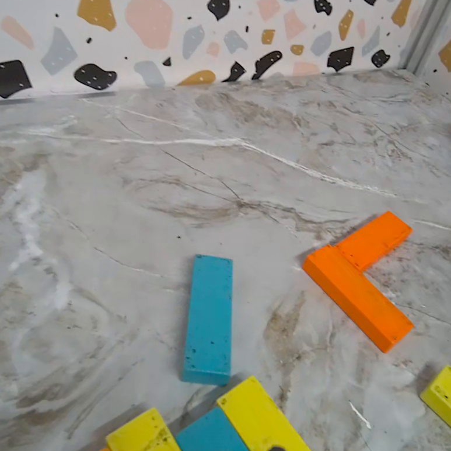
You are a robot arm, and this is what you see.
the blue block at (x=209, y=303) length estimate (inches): 3.5
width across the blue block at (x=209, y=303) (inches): 1.1
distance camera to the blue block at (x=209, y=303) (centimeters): 27.0
